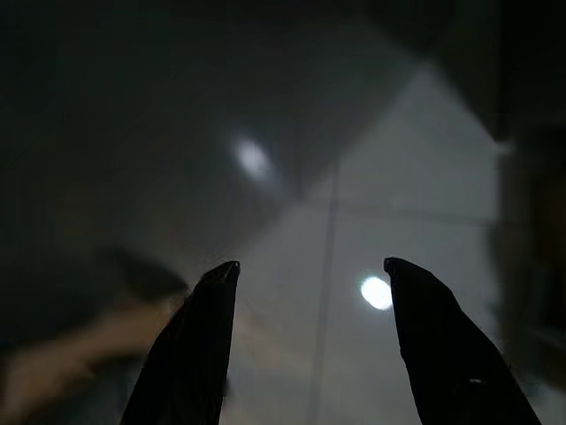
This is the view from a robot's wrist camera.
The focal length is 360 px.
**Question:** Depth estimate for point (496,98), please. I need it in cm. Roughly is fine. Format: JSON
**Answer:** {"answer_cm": 83}

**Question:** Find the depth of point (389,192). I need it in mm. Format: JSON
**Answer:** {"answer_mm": 788}

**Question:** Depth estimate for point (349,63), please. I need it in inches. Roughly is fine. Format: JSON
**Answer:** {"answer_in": 33}

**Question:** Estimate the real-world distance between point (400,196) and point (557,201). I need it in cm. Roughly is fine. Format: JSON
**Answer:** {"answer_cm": 31}

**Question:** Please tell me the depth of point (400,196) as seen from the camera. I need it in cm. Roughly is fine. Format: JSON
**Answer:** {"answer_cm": 79}

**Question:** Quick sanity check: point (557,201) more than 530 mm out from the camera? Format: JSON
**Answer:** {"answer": true}

